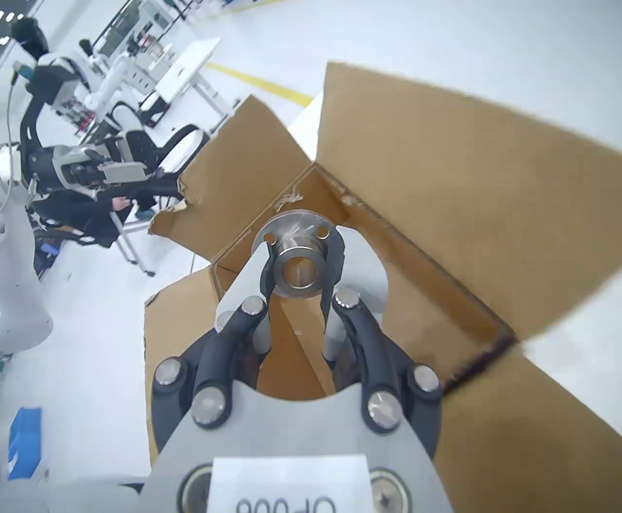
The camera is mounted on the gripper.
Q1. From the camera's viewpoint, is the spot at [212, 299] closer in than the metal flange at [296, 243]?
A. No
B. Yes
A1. A.

